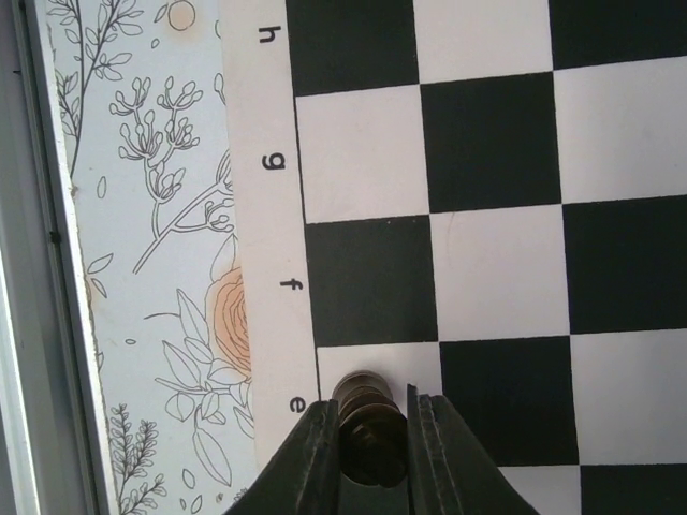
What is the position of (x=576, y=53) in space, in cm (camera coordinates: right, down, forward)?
(6.5, -5.7, 12.4)

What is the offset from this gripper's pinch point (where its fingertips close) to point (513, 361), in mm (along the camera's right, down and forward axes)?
(41, -5, 35)

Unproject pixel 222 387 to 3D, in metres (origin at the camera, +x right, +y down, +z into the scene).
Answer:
(-0.038, 0.041, 0.146)

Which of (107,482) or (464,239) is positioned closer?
(464,239)

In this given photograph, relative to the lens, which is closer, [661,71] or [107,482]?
[661,71]

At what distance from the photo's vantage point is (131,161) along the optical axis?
14.8cm

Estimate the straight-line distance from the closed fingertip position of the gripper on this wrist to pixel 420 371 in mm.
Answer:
42

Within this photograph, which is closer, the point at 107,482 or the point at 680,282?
the point at 680,282

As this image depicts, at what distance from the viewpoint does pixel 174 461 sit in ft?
0.492

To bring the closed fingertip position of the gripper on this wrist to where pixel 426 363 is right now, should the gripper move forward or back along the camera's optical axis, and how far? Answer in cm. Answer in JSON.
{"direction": "forward", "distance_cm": 3.9}

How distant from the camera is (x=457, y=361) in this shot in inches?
5.21

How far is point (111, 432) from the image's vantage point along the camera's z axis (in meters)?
0.153

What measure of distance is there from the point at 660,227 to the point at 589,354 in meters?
0.040

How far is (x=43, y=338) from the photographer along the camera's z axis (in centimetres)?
15.8

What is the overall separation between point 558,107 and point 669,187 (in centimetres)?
3.7

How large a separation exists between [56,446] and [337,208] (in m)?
0.123

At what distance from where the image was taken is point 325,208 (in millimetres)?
137

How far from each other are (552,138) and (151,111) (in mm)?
120

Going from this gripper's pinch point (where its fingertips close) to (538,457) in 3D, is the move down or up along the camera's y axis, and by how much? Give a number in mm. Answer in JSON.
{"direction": "down", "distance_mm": 23}

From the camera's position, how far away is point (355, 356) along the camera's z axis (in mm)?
137

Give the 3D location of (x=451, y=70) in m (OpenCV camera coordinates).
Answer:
(0.031, -0.053, 0.129)

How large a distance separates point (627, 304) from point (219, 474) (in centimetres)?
13.3

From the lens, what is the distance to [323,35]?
13.5 centimetres

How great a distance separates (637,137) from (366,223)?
0.258ft

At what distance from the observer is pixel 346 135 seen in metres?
0.135
